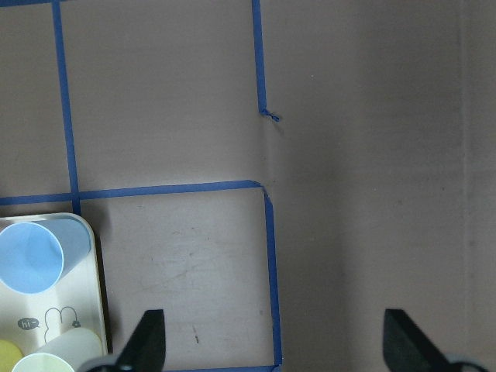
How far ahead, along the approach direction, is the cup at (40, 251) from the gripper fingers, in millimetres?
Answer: 269 mm
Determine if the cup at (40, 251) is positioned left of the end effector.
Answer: yes
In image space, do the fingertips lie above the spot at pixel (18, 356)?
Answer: yes
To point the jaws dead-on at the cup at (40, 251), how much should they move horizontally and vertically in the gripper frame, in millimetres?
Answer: 268 mm to the left / 51 mm down
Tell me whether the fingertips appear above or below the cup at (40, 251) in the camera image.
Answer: below
